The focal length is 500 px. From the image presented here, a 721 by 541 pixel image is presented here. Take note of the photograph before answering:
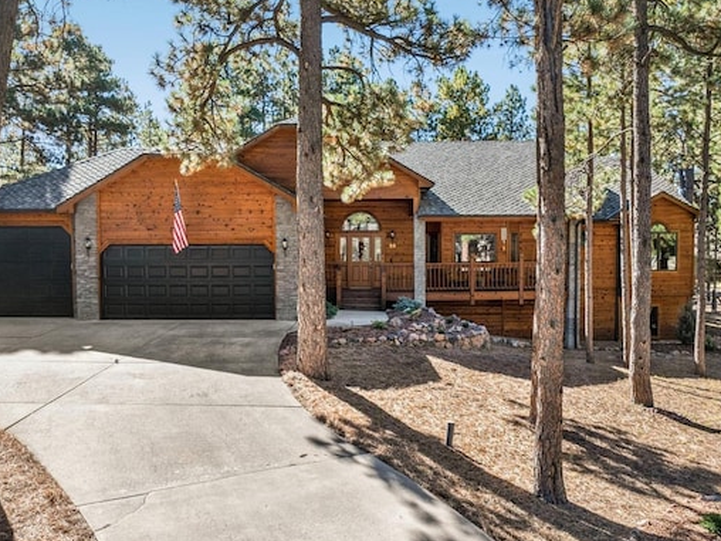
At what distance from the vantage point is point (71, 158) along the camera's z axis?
2976cm

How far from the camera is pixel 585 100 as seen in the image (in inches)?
443

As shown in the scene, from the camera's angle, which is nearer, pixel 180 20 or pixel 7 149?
pixel 180 20

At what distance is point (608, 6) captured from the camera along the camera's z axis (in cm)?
769

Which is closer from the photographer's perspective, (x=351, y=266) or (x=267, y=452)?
(x=267, y=452)

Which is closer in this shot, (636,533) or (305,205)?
(636,533)

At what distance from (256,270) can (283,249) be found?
927 mm

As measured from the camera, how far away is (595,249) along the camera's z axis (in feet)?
53.0

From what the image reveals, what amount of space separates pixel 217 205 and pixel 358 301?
4.93 meters

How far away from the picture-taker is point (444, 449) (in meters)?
5.85

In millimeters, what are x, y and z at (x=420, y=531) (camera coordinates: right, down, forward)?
(464, 2005, 3932)

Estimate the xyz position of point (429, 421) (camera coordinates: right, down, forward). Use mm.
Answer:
(916, 1996, 6746)

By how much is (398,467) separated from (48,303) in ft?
39.5

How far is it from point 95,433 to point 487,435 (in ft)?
15.4

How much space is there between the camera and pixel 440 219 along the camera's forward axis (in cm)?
1500

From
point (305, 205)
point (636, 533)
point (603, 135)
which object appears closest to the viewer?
point (636, 533)

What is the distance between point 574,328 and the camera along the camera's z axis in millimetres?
14740

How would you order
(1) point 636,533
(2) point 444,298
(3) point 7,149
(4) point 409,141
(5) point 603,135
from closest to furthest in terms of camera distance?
(1) point 636,533, (4) point 409,141, (5) point 603,135, (2) point 444,298, (3) point 7,149

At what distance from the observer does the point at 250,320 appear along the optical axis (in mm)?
12945

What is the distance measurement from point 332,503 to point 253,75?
356 inches

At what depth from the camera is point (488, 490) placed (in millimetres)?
4934

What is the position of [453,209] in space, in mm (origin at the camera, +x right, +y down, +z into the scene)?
(2853, -1888, 15280)

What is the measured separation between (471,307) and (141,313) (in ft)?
31.5
